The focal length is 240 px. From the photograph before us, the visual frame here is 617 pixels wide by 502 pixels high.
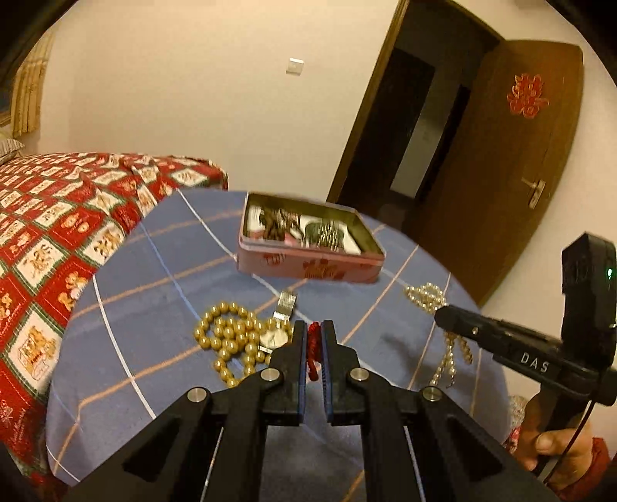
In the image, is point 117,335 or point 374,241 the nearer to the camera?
point 117,335

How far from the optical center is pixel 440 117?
240.7cm

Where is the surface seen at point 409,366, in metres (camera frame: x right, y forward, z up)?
(0.112, 0.236, -0.113)

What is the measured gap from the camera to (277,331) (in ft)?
0.732

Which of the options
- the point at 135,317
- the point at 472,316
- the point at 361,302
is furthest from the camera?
the point at 361,302

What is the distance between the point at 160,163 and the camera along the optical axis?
0.478 meters

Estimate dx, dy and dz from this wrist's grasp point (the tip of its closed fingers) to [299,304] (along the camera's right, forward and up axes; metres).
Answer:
(-0.012, 0.140, -0.009)

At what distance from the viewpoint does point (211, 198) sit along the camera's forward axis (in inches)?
15.40

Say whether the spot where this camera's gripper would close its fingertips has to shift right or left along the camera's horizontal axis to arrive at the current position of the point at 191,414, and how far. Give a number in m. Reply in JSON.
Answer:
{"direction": "left", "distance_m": 0.036}

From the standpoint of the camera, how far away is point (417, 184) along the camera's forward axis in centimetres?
306.1

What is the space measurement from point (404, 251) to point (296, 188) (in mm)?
1190

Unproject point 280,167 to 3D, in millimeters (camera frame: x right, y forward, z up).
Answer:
(-192, 1406, 628)

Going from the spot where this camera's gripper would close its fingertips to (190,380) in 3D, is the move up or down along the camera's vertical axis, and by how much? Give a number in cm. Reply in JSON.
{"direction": "down", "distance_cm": 5.8}

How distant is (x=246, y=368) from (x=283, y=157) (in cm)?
141.2

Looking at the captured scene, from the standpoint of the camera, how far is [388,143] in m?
2.705

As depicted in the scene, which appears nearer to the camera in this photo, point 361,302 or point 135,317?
point 135,317

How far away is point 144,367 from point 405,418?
0.630 ft

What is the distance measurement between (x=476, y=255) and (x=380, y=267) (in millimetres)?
1178

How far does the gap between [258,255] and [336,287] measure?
112 millimetres

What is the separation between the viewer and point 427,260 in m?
0.439

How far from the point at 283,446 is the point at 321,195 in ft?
4.998

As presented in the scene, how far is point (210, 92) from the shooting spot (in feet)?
3.479

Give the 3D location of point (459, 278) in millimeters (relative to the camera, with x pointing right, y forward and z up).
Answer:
(906, 1245, -77)

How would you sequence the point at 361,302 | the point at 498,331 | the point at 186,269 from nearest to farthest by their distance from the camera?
the point at 498,331
the point at 186,269
the point at 361,302

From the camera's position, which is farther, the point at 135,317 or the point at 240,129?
the point at 240,129

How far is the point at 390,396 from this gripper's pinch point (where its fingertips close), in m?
0.068

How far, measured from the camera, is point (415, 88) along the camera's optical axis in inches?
86.59
